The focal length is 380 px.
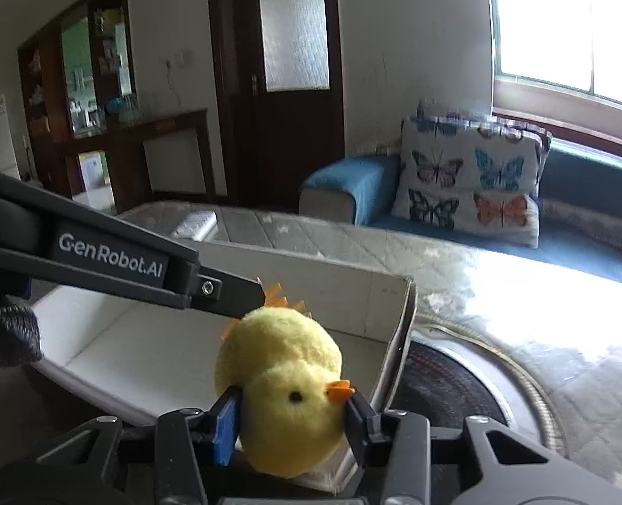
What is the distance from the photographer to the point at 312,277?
0.314 m

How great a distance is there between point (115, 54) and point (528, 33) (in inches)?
122.04

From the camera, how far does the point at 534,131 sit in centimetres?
132.8

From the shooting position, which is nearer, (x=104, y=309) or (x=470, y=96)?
(x=104, y=309)

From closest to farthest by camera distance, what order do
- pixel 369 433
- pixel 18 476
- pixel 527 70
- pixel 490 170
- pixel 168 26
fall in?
pixel 18 476
pixel 369 433
pixel 490 170
pixel 527 70
pixel 168 26

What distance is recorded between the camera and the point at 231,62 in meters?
2.169

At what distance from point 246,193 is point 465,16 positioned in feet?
5.708

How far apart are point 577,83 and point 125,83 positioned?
10.839 feet

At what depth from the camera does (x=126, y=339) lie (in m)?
0.337

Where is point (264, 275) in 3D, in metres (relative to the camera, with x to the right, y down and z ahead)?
(-0.041, 0.020, 0.329)

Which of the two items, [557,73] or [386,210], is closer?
[386,210]

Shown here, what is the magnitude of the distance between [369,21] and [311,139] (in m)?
0.822

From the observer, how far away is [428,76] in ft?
5.364

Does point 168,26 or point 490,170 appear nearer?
point 490,170

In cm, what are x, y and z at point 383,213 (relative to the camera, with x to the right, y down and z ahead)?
(28.9, -15.9, 148.2)

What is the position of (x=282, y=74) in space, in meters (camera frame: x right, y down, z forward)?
(-0.171, -1.184, 2.291)

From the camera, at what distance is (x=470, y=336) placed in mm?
336

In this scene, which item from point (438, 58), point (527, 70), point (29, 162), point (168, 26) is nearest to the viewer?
point (438, 58)

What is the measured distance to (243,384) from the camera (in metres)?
0.126

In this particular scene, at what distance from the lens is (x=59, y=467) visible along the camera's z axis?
5.3 centimetres

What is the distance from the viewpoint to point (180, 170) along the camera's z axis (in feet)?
8.368

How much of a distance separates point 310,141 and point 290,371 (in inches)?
87.67
